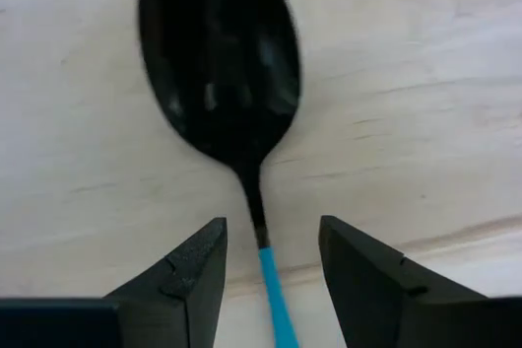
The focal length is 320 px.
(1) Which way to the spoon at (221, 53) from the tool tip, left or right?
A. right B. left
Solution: B
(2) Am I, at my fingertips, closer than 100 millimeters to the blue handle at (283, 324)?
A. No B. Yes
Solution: B
